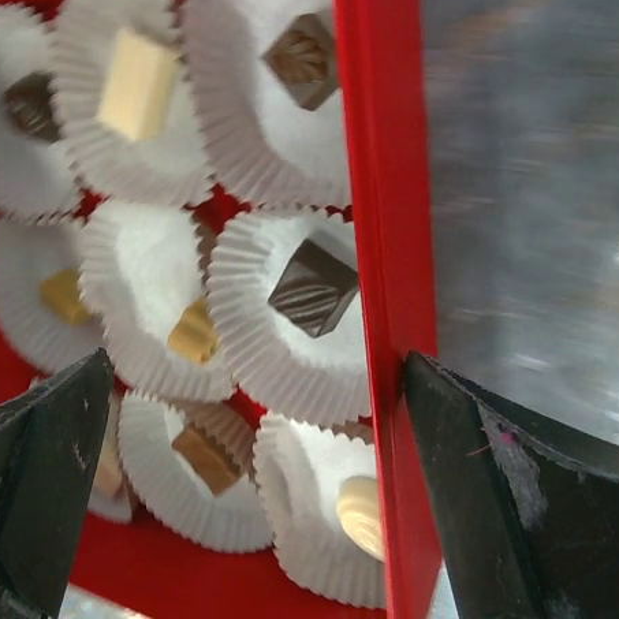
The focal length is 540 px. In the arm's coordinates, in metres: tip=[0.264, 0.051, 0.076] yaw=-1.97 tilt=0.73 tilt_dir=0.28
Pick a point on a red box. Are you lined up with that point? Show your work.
Red box: pixel (137, 565)
Where the gripper would land if lowered straight down: (313, 321)
Offset right in the image ≈ -0.080 m
Offset up in the image ≈ -0.132 m
Image right, in the arm's axes = (cos(yaw), sin(yaw)) = (cos(-1.97), sin(-1.97)) = (-0.389, -0.921)
Image up, in the arm's axes = (-sin(yaw), cos(yaw)) = (0.921, -0.389)
Move = offset right × image right + offset up × image up = -0.080 × (-0.389, -0.921) + (-0.132) × (0.921, -0.389) = (-0.090, 0.125) m
Goal = tip + move = (0.264, 0.051) + (-0.090, 0.125) = (0.174, 0.176) m
Length of the move = √((-0.090)² + 0.125²) = 0.154 m
Lined up (within 0.02 m)? 0.154 ≥ 0.02, so no
